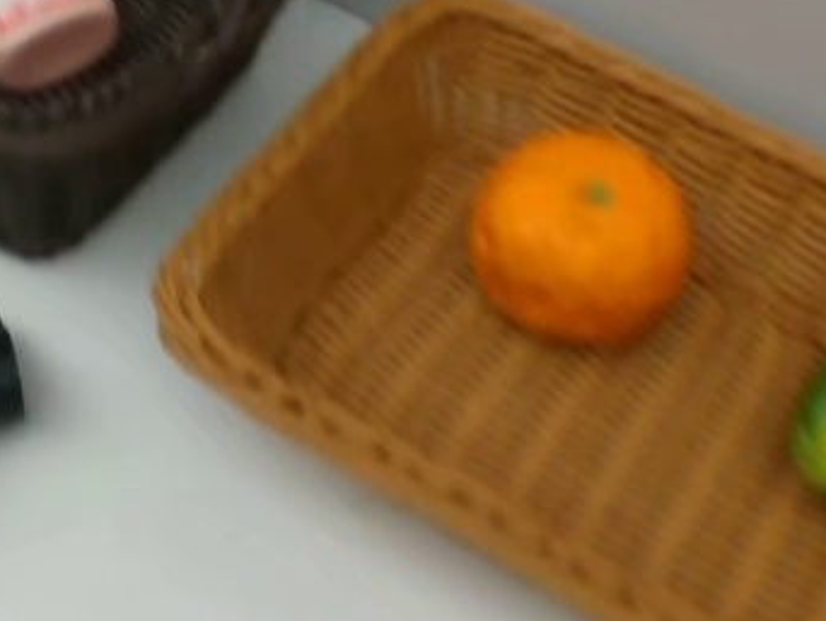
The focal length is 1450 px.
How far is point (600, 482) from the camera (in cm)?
48.1
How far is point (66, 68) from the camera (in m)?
0.541
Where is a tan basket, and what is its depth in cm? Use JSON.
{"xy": [626, 477], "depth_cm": 48.5}
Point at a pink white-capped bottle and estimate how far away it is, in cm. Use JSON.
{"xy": [25, 6], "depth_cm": 52.1}
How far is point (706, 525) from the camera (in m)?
0.477
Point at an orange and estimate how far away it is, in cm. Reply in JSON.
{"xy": [578, 233], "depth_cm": 48.3}
